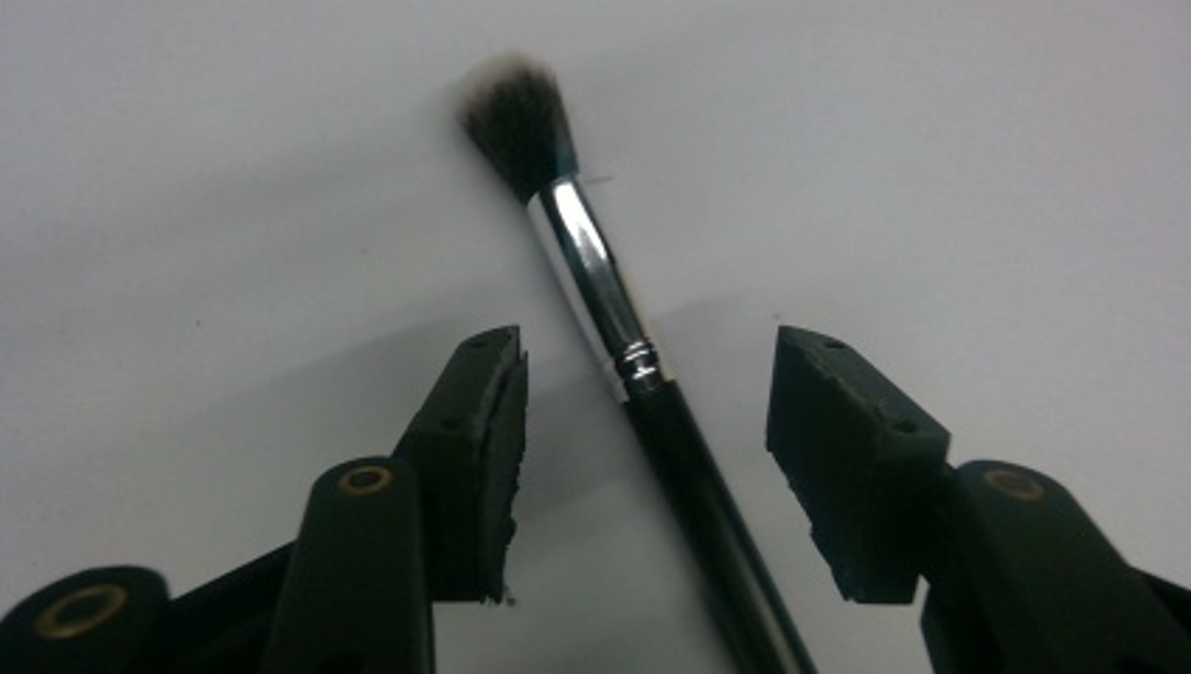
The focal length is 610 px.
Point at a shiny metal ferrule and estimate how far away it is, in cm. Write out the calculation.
Location: (577, 245)
Edge pixels: (547, 185), (644, 391)
Size in the image = sqrt((644 - 547)^2 + (391 - 185)^2) = 228 px
Physical size ≈ 4.8 cm
Distance from the camera = focal length * physical size / size in the image = 610 * 4.8 / 228 = 12.8 cm
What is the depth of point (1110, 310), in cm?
13.9
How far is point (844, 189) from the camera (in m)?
0.140
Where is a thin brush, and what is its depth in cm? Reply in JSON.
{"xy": [515, 113], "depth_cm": 12.7}
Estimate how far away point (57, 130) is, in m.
0.128
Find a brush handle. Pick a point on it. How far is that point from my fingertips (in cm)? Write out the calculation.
Where the fingertips would meet: pixel (647, 377), depth ≈ 11.4 cm
Brush handle: pixel (768, 647), depth ≈ 11.1 cm
Forward = object depth - fingertip depth = 11.1 - 11.4 = -0.3 cm
Right of the fingertips ≈ 2.2 cm
Down from the fingertips ≈ 4.9 cm
Distance = sqrt(forward^2 + right^2 + down^2) = sqrt((-0.3)^2 + 2.2^2 + 4.9^2) = 5.4 cm
